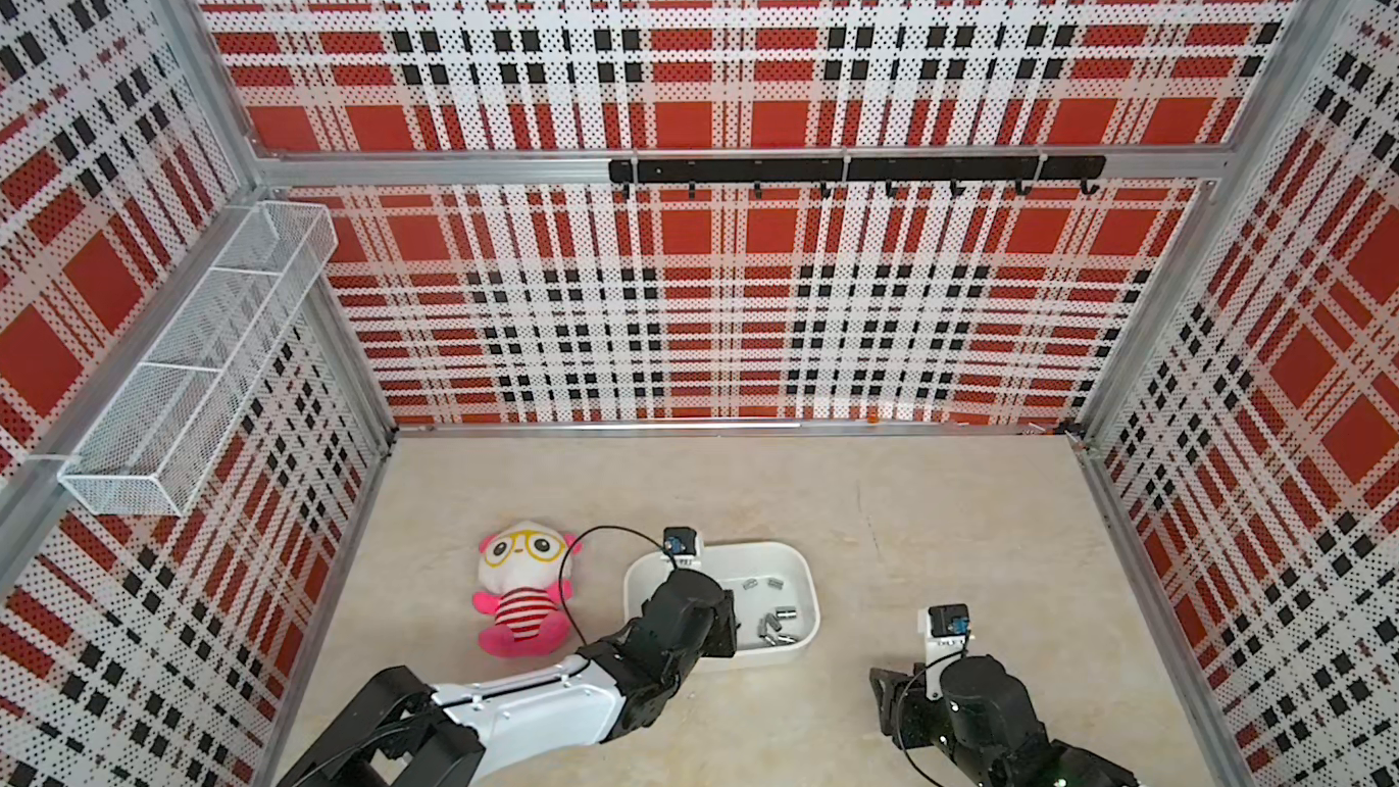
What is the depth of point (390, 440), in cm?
125.3
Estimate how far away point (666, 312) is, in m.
1.132
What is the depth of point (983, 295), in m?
1.100
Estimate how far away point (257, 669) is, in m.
0.938
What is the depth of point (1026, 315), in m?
1.127
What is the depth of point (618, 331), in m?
1.152
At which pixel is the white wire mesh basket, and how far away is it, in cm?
(152, 452), 69.4 cm
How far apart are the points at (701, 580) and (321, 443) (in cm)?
69.9
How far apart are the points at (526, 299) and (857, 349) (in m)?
0.518
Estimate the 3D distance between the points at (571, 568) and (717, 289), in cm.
45.5
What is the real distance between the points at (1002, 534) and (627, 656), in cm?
65.2
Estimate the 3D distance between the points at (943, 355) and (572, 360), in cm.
59.3
